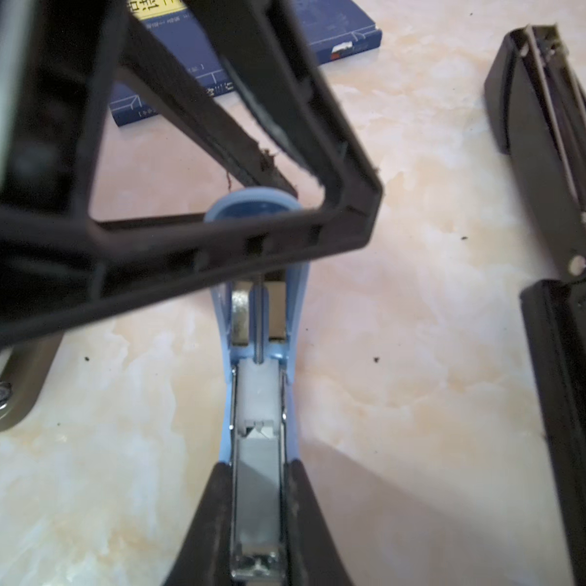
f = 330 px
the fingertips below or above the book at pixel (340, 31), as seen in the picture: below
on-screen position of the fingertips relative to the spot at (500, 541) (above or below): above
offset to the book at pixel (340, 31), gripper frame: right: 2.4 in, up: 5.4 in and forward: 8.3 in
